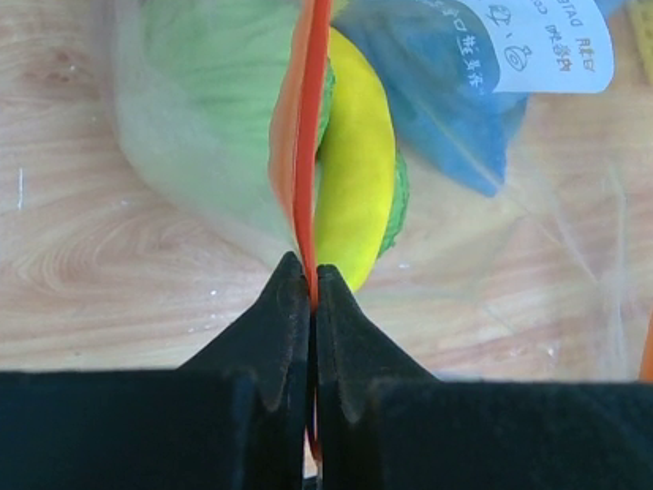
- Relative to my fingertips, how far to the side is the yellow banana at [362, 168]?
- Maybe 2 centimeters right.
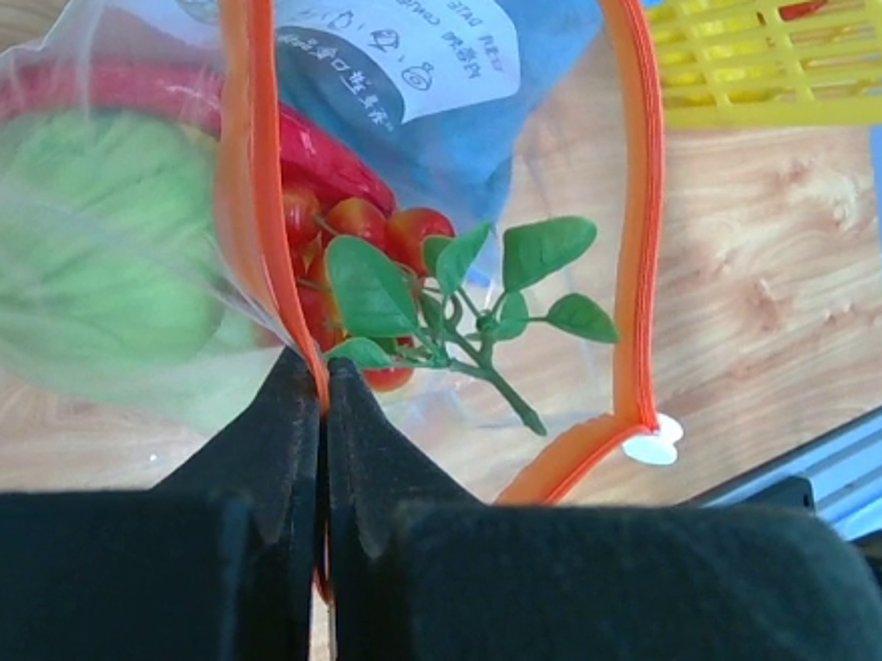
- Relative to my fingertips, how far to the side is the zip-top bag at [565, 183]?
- Maybe 14 centimeters right.
